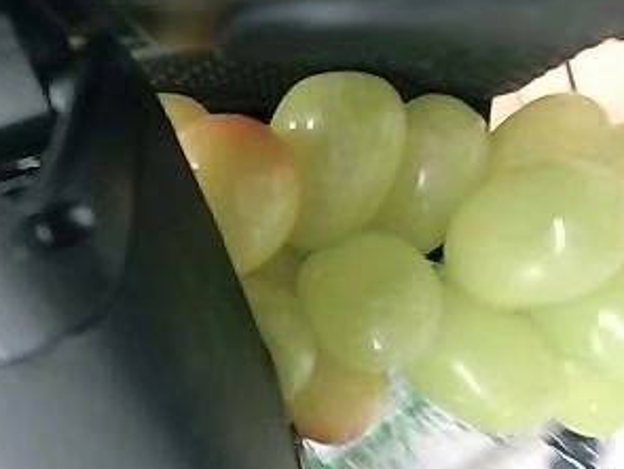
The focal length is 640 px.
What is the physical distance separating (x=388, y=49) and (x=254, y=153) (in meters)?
0.02

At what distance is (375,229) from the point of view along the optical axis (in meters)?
0.10

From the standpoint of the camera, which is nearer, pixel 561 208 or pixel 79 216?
pixel 79 216

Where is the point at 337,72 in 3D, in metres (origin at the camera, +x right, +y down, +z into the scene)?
(0.003, -0.021, 0.087)

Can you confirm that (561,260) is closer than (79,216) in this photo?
No

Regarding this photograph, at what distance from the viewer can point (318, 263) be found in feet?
0.31

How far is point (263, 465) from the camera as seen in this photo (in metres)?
0.07

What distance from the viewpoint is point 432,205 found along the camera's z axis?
9.8 cm

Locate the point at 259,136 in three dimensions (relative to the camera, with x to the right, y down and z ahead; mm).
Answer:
(-8, -13, 88)

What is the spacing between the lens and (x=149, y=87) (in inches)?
2.50

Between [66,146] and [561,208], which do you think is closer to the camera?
[66,146]

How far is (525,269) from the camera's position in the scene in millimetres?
94

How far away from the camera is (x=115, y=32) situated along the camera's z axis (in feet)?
0.20

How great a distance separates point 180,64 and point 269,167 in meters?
0.02

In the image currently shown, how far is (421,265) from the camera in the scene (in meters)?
0.10

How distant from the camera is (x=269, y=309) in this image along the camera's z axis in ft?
0.29

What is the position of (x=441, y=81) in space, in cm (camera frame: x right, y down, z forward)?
(1.6, -1.9, 8.5)

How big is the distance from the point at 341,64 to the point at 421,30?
0.01 meters

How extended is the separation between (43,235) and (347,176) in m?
0.05
